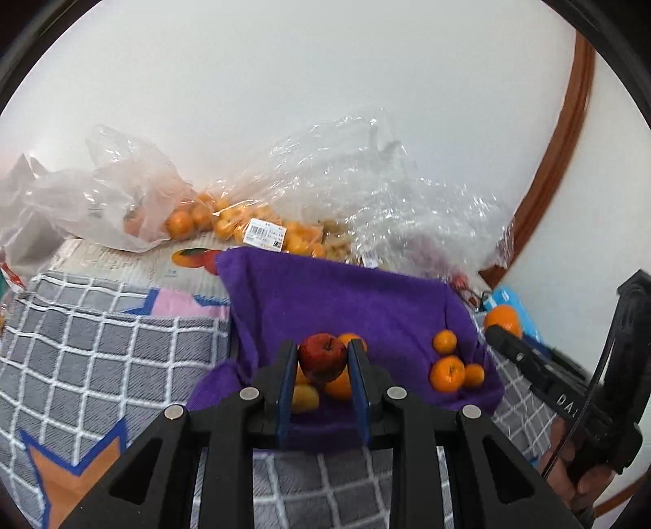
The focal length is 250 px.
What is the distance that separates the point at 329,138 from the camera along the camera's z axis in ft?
0.933

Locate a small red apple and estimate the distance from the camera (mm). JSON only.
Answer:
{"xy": [323, 357], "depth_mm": 109}

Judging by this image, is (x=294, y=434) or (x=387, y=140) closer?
(x=294, y=434)

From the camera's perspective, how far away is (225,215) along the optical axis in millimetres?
328

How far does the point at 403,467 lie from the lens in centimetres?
4.6

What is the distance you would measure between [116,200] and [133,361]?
0.149 meters

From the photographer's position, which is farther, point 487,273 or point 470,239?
point 487,273

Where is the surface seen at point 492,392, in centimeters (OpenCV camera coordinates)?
(20.8, 13.3, 23.2)

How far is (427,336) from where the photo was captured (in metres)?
0.321

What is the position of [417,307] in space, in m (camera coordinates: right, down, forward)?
(0.147, 0.036, 0.362)

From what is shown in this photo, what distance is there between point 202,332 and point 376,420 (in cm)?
19.6

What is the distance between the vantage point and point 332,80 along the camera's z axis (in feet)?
0.930

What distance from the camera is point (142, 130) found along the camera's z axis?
260mm

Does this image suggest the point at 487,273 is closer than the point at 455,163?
No

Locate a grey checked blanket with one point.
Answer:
[101, 358]

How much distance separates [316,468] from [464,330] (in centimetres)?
28.1

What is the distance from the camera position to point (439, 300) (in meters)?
0.368

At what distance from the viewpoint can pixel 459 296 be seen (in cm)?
41.1

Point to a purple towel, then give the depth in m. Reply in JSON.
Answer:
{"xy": [346, 301], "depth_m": 0.319}

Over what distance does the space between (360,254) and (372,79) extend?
11.25 inches
